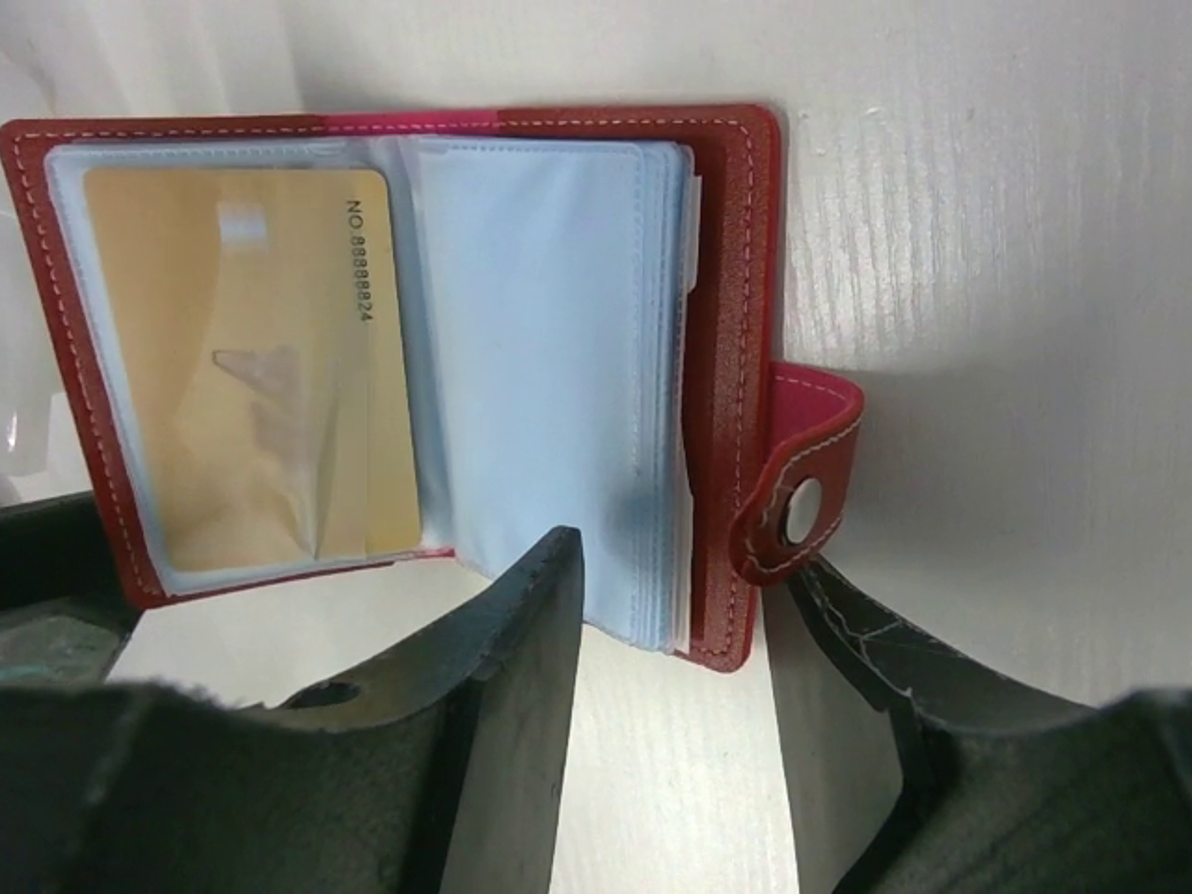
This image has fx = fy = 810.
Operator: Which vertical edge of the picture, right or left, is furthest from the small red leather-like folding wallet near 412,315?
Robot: right
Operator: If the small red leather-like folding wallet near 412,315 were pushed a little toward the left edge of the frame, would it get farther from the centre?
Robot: yes
